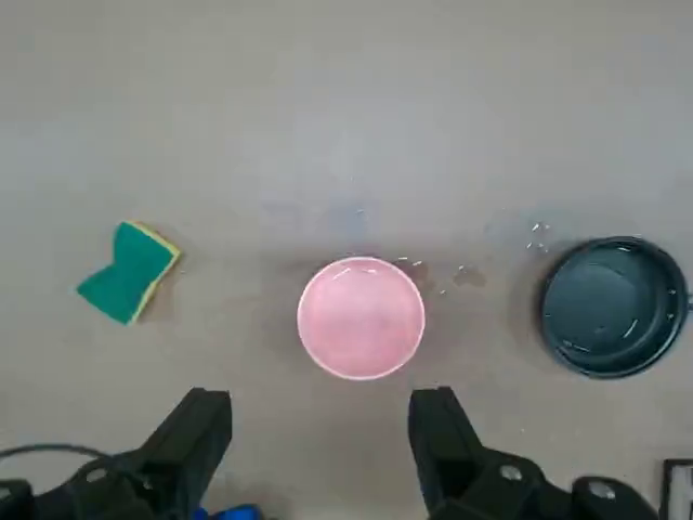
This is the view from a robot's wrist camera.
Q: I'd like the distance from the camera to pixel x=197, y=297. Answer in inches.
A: around 19.6 inches
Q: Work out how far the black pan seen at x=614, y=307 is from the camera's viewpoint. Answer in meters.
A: around 0.489 meters
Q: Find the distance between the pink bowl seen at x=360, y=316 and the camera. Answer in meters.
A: around 0.486 meters
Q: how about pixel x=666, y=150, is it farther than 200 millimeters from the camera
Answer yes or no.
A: yes
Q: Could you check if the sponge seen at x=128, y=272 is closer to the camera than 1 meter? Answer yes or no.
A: yes
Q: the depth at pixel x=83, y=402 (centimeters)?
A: around 52.0 centimeters
